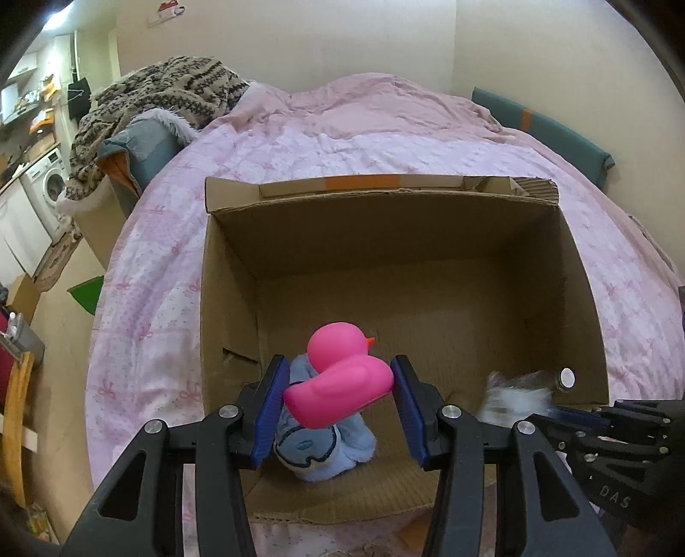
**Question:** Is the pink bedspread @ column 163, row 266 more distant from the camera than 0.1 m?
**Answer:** Yes.

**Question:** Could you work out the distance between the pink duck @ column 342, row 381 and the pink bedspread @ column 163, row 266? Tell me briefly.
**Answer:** Around 0.308 m.

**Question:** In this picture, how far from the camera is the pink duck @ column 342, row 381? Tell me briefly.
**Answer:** Around 0.096 m.

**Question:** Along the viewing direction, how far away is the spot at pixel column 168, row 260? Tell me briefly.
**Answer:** Roughly 0.296 m.

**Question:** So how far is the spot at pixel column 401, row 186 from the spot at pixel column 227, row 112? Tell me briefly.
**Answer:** Close to 0.676 m.

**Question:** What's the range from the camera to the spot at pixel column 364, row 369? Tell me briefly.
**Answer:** 0.099 m or so.

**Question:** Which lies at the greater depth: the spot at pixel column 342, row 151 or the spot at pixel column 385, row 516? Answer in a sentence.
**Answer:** The spot at pixel column 342, row 151 is further away.

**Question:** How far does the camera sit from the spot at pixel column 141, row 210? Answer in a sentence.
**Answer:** The depth is 0.309 m.

